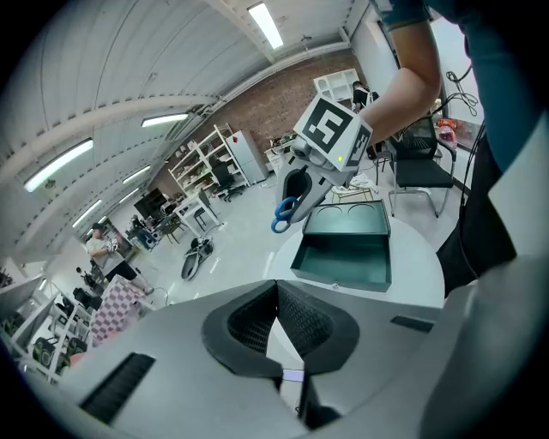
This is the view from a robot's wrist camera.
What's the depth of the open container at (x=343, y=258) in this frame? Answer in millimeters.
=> About 552mm.
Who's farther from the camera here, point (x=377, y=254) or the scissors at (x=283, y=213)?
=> Point (x=377, y=254).
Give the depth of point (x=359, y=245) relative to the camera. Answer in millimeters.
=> About 552mm.
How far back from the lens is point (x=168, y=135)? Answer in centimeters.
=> About 500.7cm.
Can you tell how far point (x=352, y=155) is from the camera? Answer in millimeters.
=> About 200mm.
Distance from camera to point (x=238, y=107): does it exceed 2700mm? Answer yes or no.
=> Yes.
